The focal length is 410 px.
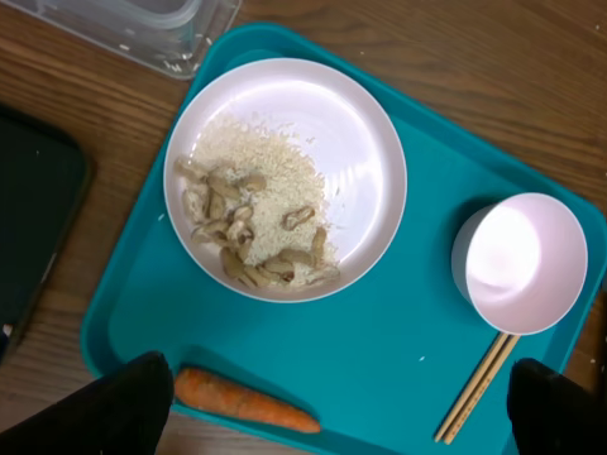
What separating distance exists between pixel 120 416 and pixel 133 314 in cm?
26.8

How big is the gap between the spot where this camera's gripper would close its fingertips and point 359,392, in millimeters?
291

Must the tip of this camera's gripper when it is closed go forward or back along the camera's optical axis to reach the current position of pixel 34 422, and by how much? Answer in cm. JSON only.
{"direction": "back", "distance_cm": 3.0}

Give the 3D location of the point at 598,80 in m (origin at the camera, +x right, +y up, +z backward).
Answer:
(0.293, 0.146, -0.379)

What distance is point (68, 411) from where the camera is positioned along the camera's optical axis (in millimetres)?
68

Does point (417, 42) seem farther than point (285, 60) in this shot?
Yes

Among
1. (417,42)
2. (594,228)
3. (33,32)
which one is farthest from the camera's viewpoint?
(594,228)

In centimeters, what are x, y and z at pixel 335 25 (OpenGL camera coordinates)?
(2.7, 16.6, -33.6)

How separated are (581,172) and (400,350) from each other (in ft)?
0.828

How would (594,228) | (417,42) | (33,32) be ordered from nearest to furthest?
(33,32), (417,42), (594,228)

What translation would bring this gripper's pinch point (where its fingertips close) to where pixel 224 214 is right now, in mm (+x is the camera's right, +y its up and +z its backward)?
(-66, 44, -221)

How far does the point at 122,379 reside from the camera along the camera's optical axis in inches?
3.14

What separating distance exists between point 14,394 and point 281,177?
0.834 ft

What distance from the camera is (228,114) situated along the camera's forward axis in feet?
1.047

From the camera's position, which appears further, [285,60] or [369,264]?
[369,264]

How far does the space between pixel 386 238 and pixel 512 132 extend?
0.541 ft

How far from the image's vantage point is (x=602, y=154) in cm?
38.5

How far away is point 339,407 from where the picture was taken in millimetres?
358

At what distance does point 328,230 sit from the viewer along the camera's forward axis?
33.8cm

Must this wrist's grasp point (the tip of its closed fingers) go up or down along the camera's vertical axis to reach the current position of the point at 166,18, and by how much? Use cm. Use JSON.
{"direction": "up", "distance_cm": 14.5}

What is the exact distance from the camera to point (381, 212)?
341mm

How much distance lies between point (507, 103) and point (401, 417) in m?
0.307

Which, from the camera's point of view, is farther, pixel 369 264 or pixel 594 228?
pixel 594 228

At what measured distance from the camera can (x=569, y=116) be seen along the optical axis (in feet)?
1.235

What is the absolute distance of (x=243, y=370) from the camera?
342mm

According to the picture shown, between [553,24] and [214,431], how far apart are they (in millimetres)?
477

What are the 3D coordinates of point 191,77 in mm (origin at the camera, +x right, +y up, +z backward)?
(-84, 114, -320)
